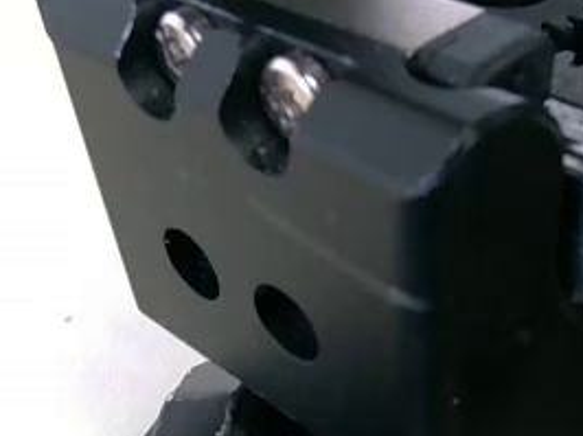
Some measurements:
Give me the depth of point (581, 402). (Unit: centimeters) No need to be exact. Write numbers in words. Six centimetres.
Depth of point (478, 351) from the viewer, in centimeters? No need to be exact. Write numbers in words. Five centimetres.
Estimate how far from the lens point (553, 20) is. (Unit: centimeters) No need to be exact. Write numbers in words. Six centimetres.
Depth estimate for point (150, 303), please. (Unit: centimeters) No need to be exact. Write numbers in words. Eight centimetres.
What's the depth of point (207, 417) in this frame, in centimeters? No need to be exact. Write numbers in words. Seven centimetres.
How far back from the lens is point (169, 112), in centimeters? No need to be exact. Write numbers in words. Six centimetres.
What's the distance from my viewpoint to point (259, 377), in centimeters? No need to be exact. Write numbers in words. Seven centimetres.
